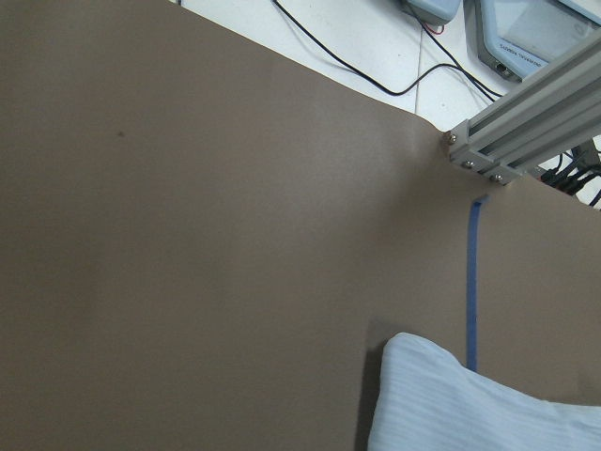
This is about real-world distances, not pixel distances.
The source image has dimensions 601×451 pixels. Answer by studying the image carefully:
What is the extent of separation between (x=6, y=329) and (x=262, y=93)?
21.7 centimetres

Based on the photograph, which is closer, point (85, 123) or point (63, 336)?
point (63, 336)

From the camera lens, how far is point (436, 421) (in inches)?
11.22

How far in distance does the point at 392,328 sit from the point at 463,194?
0.464 feet

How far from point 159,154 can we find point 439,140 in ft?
0.782

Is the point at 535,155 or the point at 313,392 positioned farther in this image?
the point at 535,155

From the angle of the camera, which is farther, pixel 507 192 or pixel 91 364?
pixel 507 192

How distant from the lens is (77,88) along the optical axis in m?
0.265

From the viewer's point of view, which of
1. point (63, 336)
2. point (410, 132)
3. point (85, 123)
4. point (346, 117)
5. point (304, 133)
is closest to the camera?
point (63, 336)

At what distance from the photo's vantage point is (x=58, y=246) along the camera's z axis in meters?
0.233

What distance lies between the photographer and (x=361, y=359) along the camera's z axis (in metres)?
0.287

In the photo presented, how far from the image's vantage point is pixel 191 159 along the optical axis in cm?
28.1

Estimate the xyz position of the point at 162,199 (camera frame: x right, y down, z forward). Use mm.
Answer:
(-84, -17, 265)

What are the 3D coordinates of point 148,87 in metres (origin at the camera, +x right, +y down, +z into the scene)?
(-0.099, -0.091, 0.285)

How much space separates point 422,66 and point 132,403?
0.527 m

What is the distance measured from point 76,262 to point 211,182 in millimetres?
92

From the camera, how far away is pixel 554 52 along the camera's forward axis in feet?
2.214

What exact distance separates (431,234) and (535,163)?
110mm

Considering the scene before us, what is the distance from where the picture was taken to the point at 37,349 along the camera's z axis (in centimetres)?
21.5

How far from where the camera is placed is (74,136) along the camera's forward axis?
0.255 metres

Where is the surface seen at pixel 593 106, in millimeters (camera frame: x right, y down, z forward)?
(200, -83, 298)

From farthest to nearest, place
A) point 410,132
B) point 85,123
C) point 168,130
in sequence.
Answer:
point 410,132 → point 168,130 → point 85,123

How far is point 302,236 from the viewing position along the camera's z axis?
29.7 centimetres
